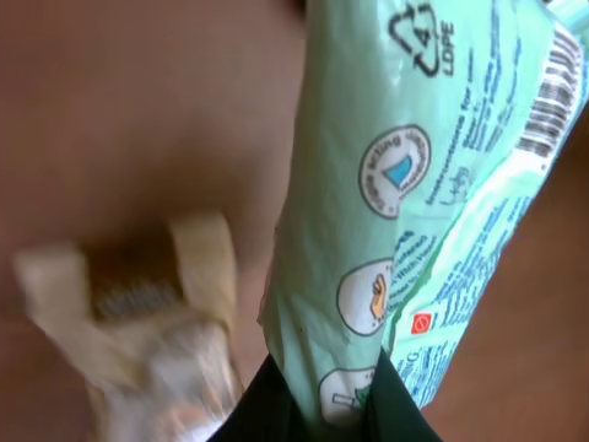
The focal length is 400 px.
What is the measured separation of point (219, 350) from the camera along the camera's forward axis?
332 mm

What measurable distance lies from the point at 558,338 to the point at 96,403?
46.6 cm

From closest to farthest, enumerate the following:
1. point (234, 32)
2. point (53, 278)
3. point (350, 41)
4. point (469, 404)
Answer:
point (350, 41) < point (53, 278) < point (234, 32) < point (469, 404)

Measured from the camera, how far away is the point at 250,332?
1.184 feet

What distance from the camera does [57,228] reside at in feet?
1.067

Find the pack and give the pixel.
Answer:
(431, 210)

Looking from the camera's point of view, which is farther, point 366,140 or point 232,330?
point 232,330

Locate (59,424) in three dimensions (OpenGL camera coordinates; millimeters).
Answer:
(-192, -166, -337)

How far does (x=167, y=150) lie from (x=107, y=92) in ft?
0.205

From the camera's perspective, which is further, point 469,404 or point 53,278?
point 469,404

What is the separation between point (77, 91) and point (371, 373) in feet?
1.104

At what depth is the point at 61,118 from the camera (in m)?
0.320

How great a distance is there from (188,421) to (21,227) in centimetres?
20.2

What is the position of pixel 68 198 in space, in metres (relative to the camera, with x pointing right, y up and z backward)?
(-0.178, 0.018, -0.325)

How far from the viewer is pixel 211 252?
1.138 ft

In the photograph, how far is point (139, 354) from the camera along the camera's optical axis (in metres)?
0.313

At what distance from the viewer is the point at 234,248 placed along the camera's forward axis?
13.87 inches

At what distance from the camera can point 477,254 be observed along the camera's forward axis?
0.372 feet
